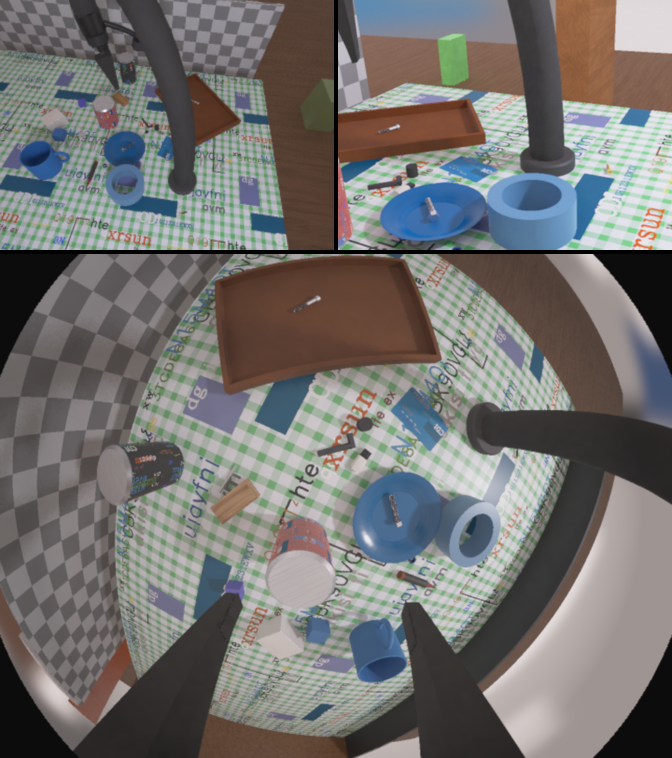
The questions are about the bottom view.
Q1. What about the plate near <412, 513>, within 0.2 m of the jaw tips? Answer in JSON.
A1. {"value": false}

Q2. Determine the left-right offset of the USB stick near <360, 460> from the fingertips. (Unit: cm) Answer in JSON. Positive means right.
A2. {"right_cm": 3.4}

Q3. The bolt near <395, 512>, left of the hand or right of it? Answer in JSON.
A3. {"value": "right"}

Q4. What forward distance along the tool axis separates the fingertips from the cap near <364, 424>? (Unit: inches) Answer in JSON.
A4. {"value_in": 8.4}

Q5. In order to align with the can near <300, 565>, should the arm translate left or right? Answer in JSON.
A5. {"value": "left"}

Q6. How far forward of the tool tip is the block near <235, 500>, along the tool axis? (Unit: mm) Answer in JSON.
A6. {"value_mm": 169}

